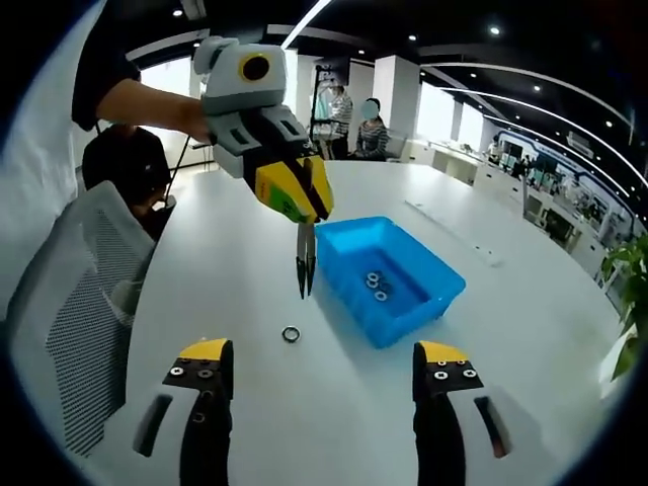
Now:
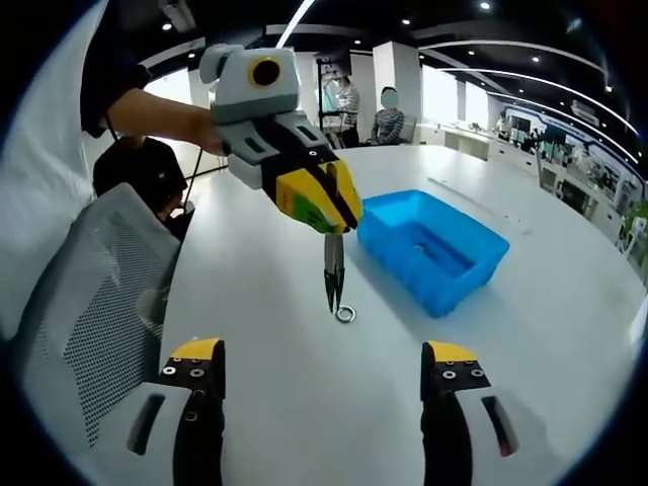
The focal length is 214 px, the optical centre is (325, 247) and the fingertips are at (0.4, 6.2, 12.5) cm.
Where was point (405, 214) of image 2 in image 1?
[367, 239]
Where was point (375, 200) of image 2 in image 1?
[334, 226]
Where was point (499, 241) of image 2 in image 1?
[456, 279]
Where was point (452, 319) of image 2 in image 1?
[397, 350]
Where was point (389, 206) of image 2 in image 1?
[349, 232]
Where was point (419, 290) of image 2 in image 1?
[365, 320]
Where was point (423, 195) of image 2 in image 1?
[389, 223]
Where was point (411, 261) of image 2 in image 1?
[358, 293]
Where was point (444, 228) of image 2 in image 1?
[405, 258]
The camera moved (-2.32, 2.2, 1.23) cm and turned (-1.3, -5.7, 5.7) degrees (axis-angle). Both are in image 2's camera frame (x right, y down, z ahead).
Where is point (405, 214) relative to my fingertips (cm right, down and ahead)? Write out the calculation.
Match in image 1: (367, 239)
Lens distortion: too large to triangulate
Depth by eye ≈ 30.0 cm
Right of the camera ≈ 11.9 cm
Down from the camera ≈ -5.0 cm
Offset = (right, down, depth) − fingertips = (11.9, -5.0, 30.0) − (0.4, 6.2, 12.5) = (11.5, -11.2, 17.5) cm
Would the fingertips close on that exact spot? no
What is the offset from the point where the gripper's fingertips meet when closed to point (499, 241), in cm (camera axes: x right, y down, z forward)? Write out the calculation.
Match in image 1: (456, 279)
Lens distortion: too large to triangulate
Depth by eye ≈ 18.2 cm
Right of the camera ≈ 19.6 cm
Down from the camera ≈ -0.7 cm
Offset = (right, down, depth) − fingertips = (19.6, -0.7, 18.2) − (0.4, 6.2, 12.5) = (19.2, -6.9, 5.7) cm
Would the fingertips close on that exact spot? no
